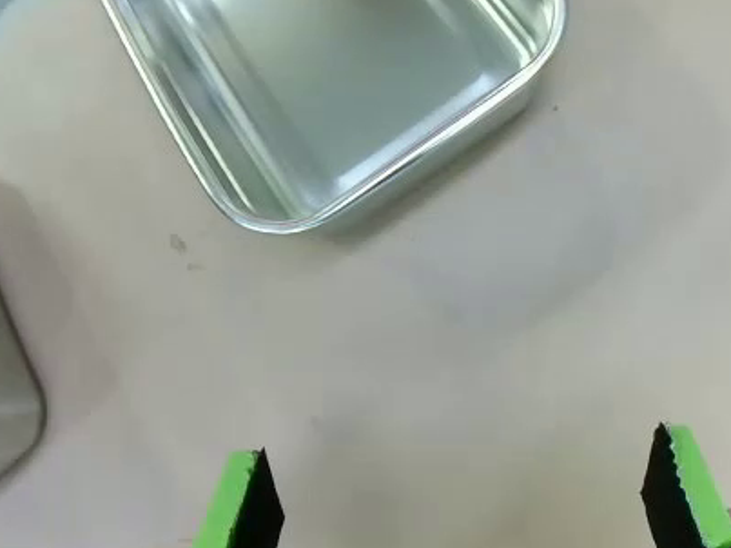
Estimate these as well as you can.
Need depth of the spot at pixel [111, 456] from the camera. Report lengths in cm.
26.7 cm.
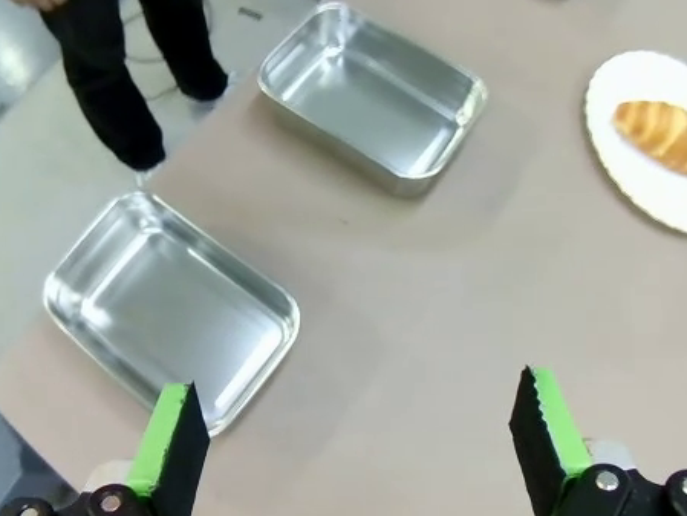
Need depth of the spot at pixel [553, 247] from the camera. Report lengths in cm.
48.1 cm.
